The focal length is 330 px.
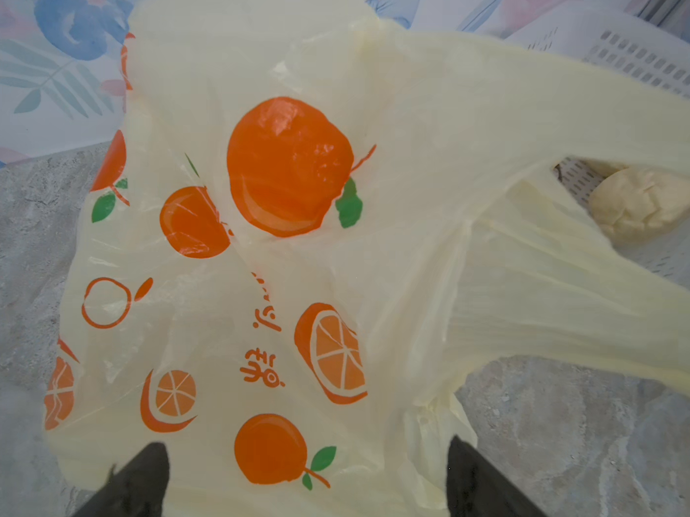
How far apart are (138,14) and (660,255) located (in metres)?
0.452

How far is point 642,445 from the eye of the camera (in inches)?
12.26

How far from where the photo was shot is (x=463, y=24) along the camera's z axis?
19.48 inches

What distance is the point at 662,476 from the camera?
0.302 m

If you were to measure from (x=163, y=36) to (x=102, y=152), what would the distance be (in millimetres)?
315

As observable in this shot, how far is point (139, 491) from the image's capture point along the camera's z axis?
0.069 metres

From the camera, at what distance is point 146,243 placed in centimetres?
17.4

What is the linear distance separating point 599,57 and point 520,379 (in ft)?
1.203

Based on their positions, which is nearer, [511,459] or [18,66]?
[511,459]

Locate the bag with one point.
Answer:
(304, 285)

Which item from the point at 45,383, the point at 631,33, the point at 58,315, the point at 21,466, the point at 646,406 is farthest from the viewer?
the point at 631,33

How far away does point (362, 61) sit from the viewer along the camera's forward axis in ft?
0.535

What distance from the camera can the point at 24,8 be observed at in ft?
0.945

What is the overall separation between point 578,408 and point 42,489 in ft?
1.524

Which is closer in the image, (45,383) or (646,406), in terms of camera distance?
(45,383)

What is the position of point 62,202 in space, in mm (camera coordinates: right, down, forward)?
(-328, -61, 350)

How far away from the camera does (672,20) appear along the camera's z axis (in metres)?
0.583

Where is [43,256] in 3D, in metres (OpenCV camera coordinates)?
(-0.324, -0.002, 0.320)
